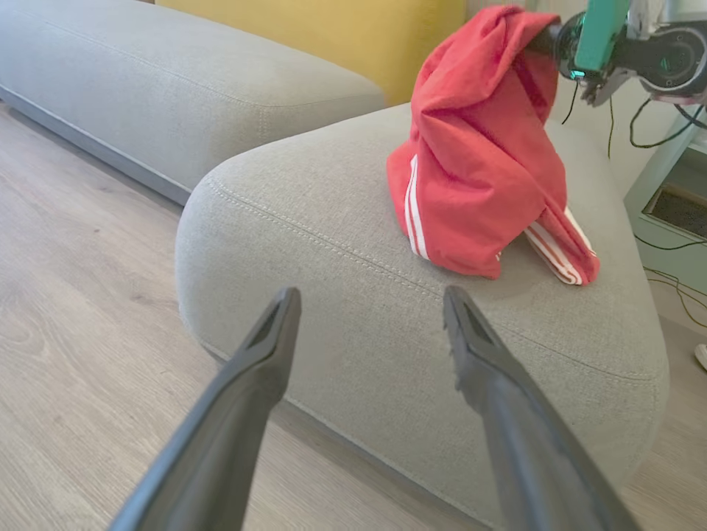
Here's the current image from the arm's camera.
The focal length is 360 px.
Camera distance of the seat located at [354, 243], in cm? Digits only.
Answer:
34.0
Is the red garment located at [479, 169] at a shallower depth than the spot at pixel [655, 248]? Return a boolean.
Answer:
True
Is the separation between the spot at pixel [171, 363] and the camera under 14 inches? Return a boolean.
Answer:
False
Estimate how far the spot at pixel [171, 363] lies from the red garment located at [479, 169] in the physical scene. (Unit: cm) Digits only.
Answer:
54.2
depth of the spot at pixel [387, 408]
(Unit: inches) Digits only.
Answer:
14.1
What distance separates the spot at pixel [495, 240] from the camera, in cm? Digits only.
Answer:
27.7
